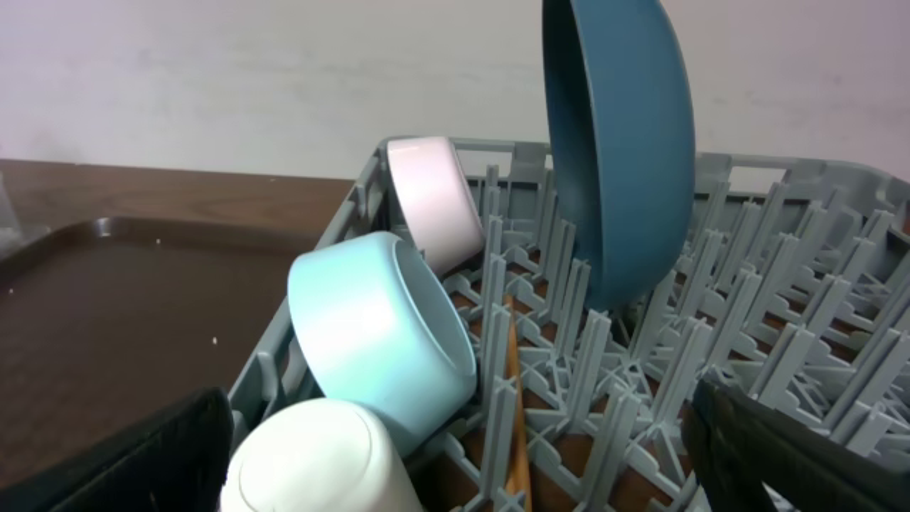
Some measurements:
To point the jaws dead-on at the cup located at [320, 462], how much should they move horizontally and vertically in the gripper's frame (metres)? left: 0.043 m and down: 0.055 m
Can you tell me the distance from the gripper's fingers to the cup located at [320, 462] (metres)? 0.079 m
